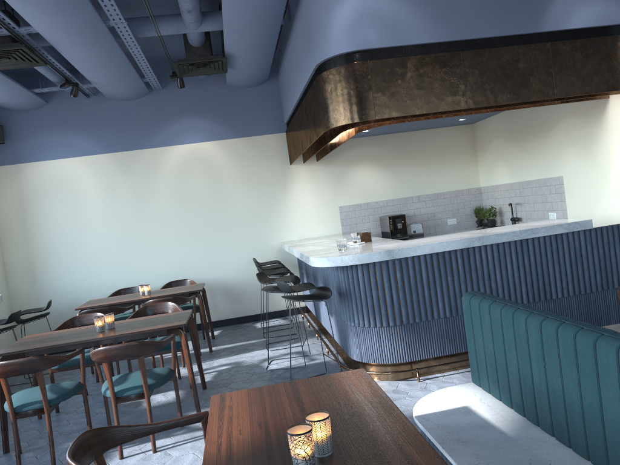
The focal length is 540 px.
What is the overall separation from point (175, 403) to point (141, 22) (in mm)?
3834

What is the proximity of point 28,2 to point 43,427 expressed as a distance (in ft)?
11.3

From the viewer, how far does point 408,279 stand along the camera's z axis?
444cm

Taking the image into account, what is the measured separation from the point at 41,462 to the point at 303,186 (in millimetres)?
5067

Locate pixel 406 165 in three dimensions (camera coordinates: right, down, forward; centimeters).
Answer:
(146, -101, 814)

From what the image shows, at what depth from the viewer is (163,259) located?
25.2ft

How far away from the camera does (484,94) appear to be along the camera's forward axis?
4715mm

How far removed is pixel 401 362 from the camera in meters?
4.47

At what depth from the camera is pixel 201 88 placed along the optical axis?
7697 millimetres

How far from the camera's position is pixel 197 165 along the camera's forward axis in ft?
25.3

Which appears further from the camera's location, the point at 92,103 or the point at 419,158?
the point at 419,158

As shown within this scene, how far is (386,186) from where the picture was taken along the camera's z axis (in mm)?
8107

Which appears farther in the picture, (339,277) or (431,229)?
(431,229)

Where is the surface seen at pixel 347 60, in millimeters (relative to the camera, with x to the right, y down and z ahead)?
(320, -1482, 4620)

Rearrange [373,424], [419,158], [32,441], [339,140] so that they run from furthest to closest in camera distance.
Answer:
1. [419,158]
2. [339,140]
3. [32,441]
4. [373,424]

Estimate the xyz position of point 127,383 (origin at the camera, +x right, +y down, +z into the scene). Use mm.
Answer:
(-1286, 1064, 3781)

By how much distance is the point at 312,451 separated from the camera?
1.58m

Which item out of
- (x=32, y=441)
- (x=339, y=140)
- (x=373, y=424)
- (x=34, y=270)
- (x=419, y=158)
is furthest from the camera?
(x=419, y=158)

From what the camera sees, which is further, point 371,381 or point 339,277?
point 339,277

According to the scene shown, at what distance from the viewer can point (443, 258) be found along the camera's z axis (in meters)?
4.47

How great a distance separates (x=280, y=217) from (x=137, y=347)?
4.43 meters

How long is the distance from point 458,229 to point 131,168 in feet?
16.1

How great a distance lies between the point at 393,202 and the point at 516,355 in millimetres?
5823
